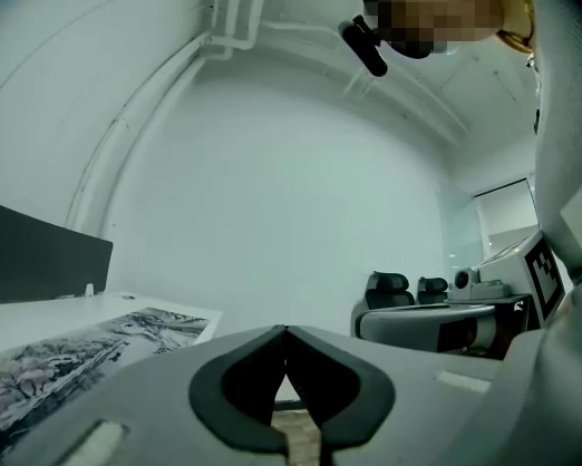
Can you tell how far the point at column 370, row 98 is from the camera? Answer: About 1934 millimetres.
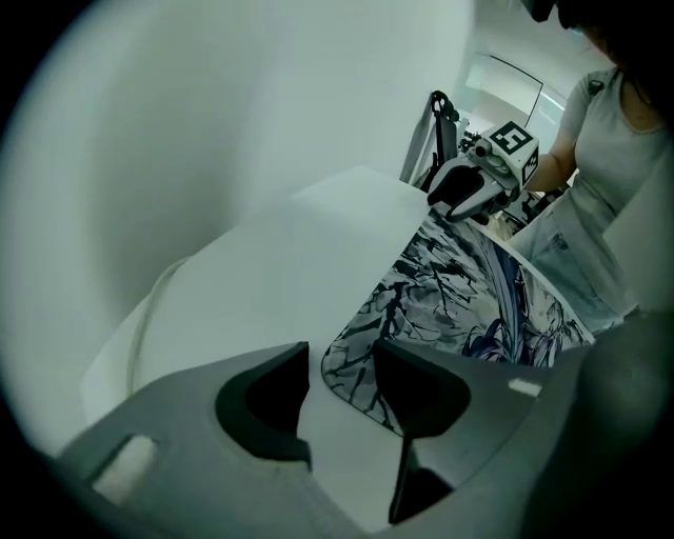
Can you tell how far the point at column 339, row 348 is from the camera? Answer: About 110 millimetres.
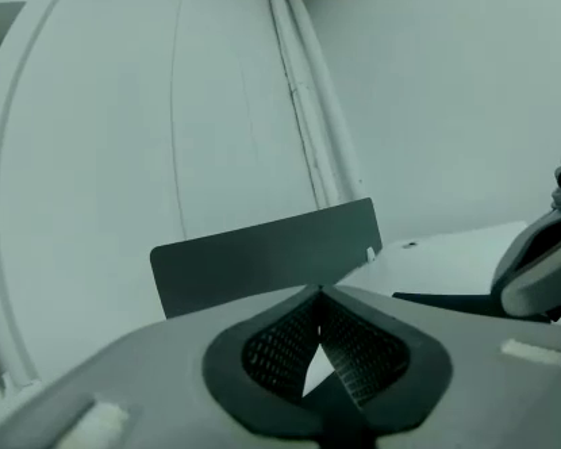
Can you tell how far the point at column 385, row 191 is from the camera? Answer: About 983 millimetres.
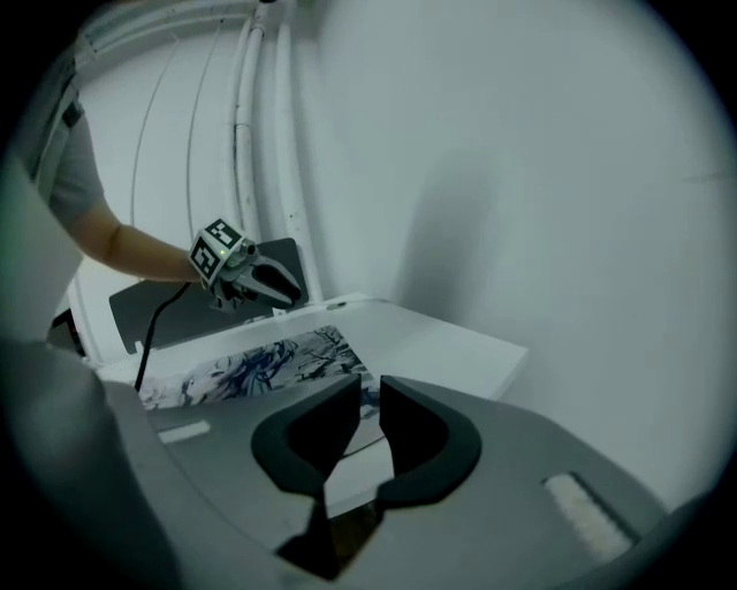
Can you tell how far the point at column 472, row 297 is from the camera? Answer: About 313 millimetres.
